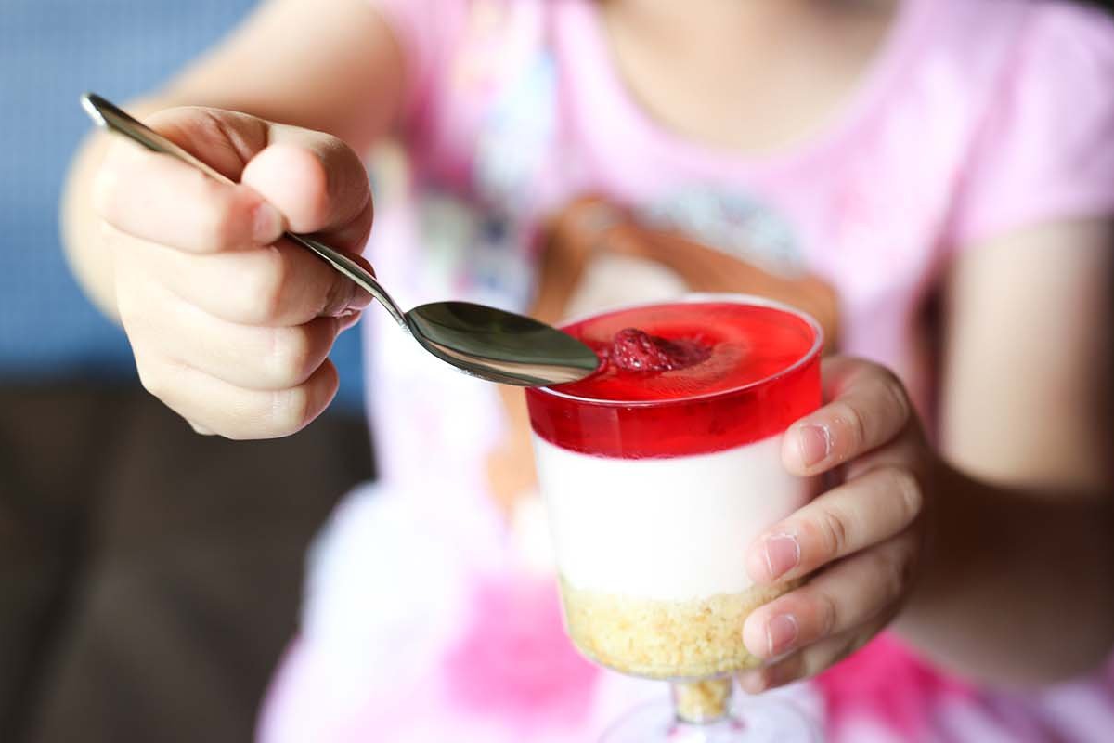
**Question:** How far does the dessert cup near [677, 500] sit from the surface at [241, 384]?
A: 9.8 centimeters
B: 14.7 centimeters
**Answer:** A

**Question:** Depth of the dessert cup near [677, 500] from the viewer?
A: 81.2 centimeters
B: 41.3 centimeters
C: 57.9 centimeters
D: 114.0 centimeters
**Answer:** B

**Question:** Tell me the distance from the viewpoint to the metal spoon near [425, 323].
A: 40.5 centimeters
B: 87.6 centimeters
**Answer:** A

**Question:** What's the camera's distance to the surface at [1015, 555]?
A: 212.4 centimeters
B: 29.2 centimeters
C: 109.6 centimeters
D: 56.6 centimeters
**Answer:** D

